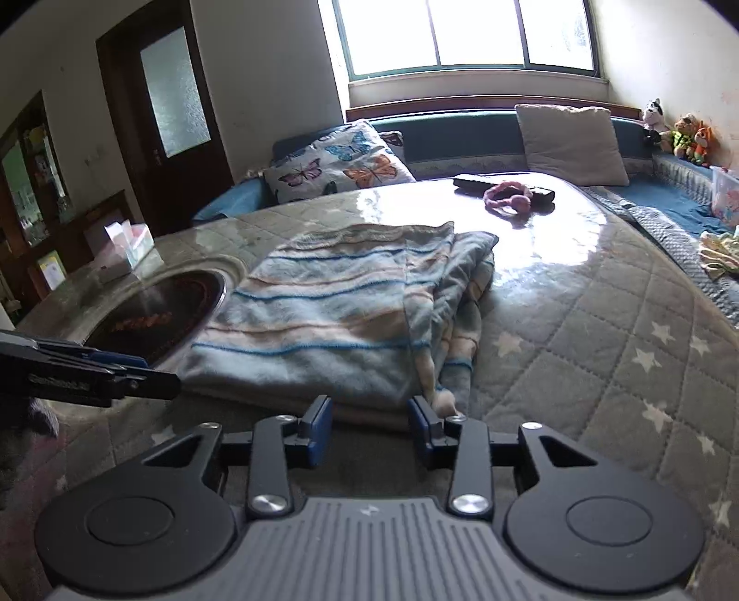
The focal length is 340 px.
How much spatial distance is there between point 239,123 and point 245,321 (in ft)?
6.710

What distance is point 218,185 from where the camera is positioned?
2117 mm

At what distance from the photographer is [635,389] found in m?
0.158

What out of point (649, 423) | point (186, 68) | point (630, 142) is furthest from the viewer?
point (186, 68)

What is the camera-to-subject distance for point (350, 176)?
144.5 cm

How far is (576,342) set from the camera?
0.660 ft

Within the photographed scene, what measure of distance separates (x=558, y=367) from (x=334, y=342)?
0.460ft

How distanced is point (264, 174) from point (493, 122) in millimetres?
1241

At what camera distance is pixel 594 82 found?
1.755m

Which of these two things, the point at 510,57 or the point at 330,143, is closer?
the point at 330,143

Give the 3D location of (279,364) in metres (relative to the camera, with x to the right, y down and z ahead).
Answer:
(-0.056, 0.028, 0.208)

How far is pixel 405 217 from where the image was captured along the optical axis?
16.82 inches

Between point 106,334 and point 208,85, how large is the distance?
2035 mm

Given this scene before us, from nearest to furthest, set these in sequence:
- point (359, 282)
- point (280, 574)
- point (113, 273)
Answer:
point (280, 574), point (359, 282), point (113, 273)

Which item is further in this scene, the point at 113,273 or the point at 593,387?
the point at 113,273

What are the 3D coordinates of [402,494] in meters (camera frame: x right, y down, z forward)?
(0.016, 0.083, 0.147)

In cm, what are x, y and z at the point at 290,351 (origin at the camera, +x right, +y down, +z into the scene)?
(-5.0, 2.0, 21.3)

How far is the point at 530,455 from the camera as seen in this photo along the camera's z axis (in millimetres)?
70

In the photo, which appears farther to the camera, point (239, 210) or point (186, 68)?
point (186, 68)

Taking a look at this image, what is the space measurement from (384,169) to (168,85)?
1981mm

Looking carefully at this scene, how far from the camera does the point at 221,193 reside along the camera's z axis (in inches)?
84.55

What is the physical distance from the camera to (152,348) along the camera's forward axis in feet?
0.986

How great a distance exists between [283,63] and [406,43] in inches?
41.73
